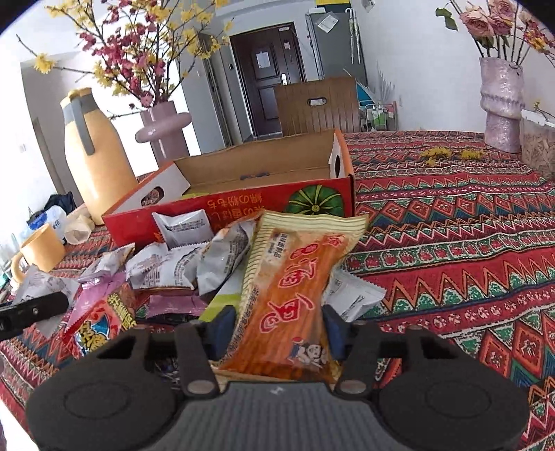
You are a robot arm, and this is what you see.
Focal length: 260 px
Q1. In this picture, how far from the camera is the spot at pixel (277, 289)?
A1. 14.2 cm

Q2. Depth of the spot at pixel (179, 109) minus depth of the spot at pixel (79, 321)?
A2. 220.0 cm

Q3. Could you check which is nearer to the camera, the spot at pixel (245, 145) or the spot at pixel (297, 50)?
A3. The spot at pixel (245, 145)

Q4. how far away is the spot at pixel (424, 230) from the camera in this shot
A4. 24.5 cm

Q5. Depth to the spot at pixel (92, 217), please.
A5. 47.1 cm

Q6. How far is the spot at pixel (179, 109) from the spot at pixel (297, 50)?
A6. 264.5 cm

